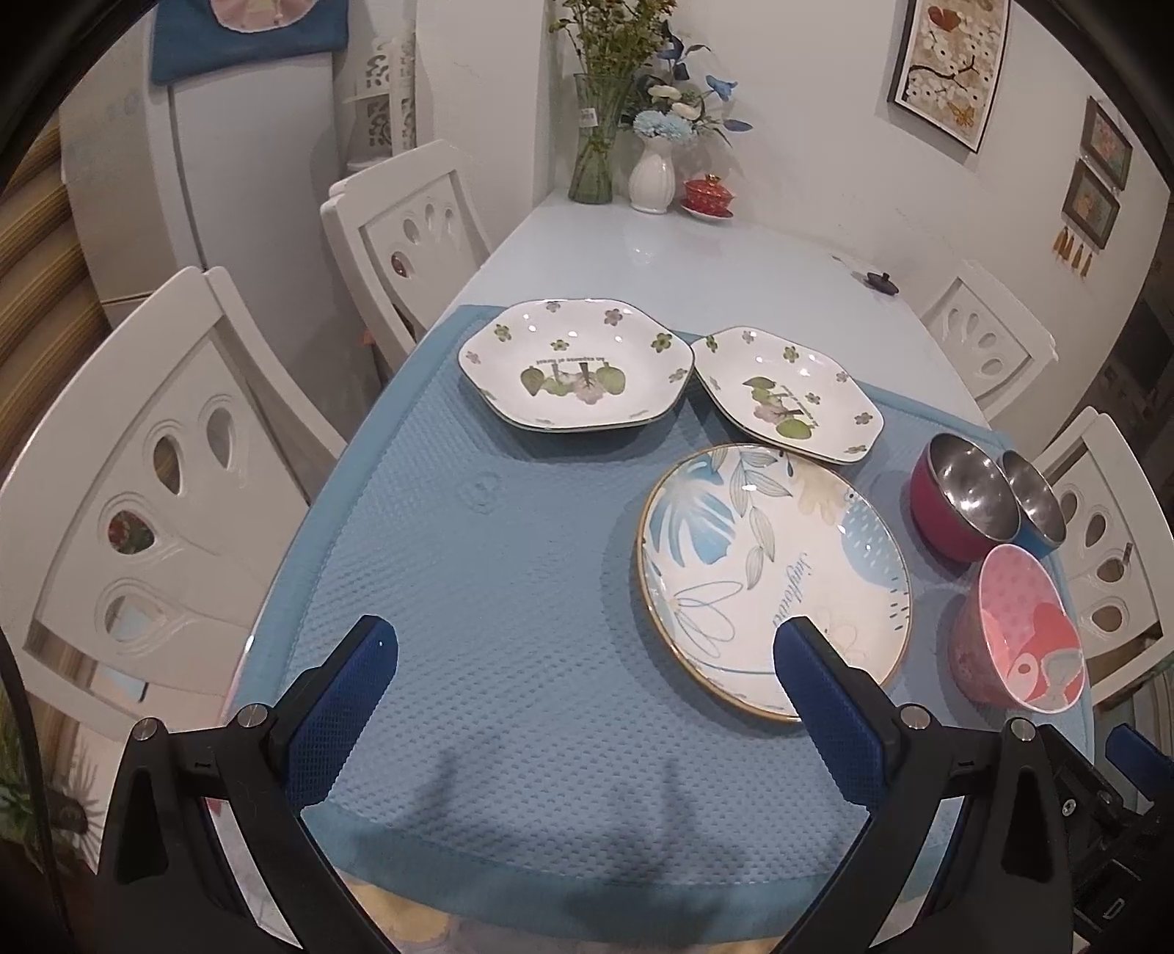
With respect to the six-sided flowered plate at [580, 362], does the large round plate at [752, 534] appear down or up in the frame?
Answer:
down
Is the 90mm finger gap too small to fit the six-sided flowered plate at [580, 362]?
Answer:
yes
